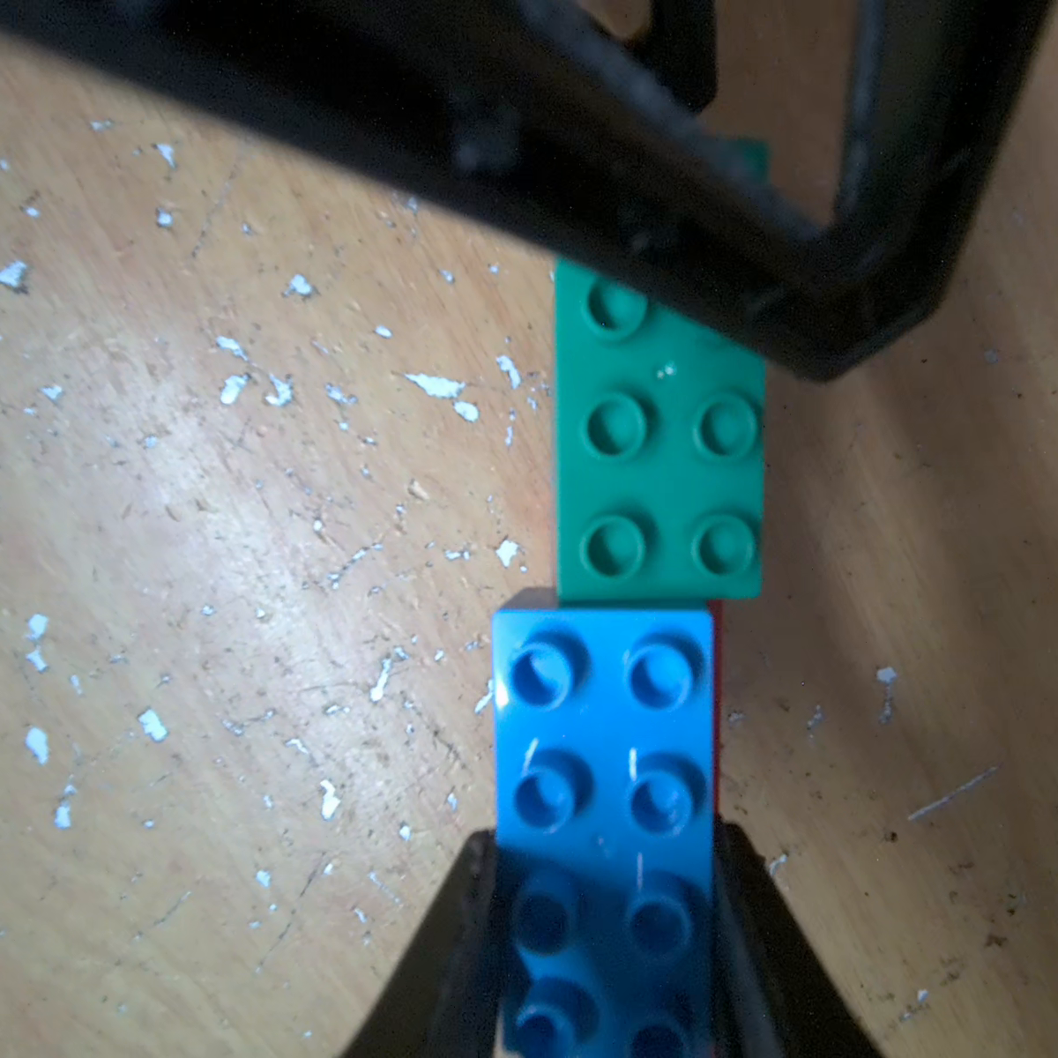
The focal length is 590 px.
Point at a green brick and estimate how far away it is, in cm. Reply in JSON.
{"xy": [659, 387], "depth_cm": 8.2}
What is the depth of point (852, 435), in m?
0.17
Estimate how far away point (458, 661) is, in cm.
16.3
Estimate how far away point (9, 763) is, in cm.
15.7
